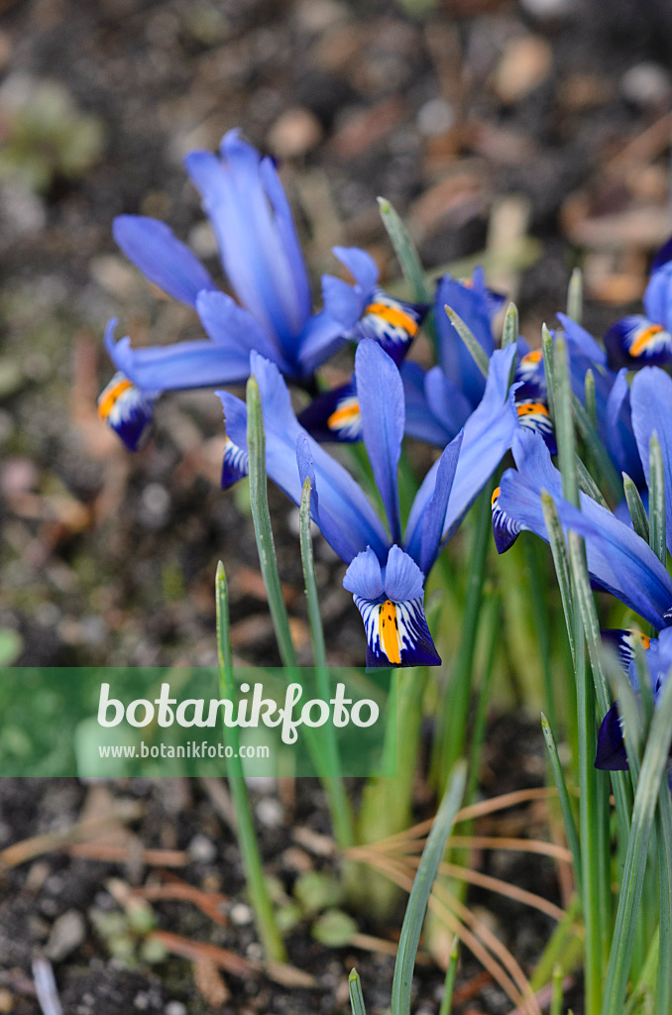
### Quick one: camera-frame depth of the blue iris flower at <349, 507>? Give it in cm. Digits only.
23.8

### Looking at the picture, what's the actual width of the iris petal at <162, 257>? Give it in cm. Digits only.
0.9

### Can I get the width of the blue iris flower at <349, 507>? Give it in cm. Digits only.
5.4

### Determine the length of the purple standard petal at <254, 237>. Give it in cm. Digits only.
4.6

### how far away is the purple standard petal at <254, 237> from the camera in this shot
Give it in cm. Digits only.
28.0

